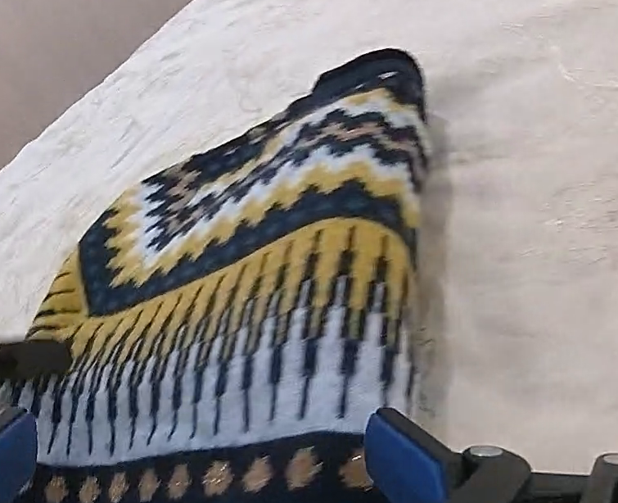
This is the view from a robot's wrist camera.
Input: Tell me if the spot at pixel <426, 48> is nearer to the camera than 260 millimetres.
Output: no
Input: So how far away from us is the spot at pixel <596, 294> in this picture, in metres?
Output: About 0.200 metres.
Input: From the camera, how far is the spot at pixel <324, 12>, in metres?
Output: I'd say 0.519 metres.
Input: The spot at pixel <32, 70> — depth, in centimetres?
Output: About 119.8 centimetres.
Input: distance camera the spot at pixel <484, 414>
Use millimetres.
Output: It's roughly 190 millimetres from the lens.
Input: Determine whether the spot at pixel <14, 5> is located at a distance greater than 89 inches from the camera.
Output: no
